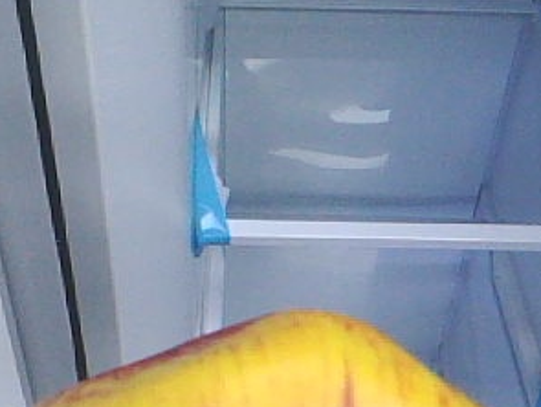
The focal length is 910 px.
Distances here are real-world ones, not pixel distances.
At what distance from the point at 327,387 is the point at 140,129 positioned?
284 millimetres

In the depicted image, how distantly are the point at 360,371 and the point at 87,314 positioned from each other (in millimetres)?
286

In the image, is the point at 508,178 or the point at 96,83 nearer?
the point at 96,83

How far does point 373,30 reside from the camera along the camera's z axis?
0.865 metres

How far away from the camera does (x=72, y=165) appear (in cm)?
33.2

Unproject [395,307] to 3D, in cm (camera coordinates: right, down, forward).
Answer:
(15.0, 12.5, 108.6)

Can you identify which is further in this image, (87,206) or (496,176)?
(496,176)

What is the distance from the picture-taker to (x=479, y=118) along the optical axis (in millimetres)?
935

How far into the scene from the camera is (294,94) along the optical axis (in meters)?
0.892

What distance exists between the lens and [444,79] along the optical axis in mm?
905

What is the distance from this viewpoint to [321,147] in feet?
3.085

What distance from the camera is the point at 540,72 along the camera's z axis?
0.834m

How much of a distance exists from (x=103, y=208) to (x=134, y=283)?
36 mm

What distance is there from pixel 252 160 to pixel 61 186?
0.604 meters

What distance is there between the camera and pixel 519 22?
872mm

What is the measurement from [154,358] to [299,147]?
32.97 inches

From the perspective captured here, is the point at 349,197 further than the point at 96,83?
Yes

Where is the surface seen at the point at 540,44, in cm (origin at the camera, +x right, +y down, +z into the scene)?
(24.4, -14.3, 83.7)

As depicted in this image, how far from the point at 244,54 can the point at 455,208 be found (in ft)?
1.020

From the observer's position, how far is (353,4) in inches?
33.32

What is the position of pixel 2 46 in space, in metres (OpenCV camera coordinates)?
(-0.083, -0.049, 0.285)
